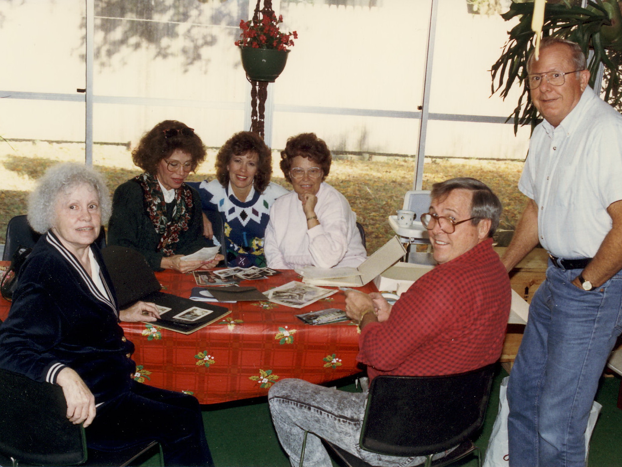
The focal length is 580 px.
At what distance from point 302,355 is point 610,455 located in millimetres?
1705

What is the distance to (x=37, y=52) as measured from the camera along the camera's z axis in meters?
5.41

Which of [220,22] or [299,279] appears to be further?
[220,22]

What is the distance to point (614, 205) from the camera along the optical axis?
191 cm

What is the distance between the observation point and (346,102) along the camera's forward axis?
5984 millimetres

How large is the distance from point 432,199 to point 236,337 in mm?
847

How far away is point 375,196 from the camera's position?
7.41m

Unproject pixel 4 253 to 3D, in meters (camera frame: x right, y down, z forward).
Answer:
(-1.47, 0.10, 2.74)

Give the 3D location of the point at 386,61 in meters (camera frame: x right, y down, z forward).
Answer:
(0.78, -1.79, 5.99)

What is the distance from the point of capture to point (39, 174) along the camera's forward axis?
6.53 m

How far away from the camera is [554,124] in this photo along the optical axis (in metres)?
2.20

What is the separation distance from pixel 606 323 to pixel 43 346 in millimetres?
1822

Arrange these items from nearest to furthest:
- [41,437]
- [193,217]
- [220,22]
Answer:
1. [41,437]
2. [193,217]
3. [220,22]

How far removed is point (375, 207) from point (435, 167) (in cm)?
105

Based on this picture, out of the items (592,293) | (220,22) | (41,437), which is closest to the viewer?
(41,437)

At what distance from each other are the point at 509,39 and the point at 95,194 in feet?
11.0

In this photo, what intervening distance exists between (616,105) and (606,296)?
2.75 m

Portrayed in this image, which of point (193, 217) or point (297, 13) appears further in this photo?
point (297, 13)

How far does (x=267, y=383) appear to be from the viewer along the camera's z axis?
7.07 ft

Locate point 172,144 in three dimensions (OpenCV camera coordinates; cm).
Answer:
(-76, -49, 313)

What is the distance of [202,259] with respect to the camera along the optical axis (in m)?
2.74

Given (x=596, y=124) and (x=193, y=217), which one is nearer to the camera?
(x=596, y=124)

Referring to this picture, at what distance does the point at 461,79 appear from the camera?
6.06 metres
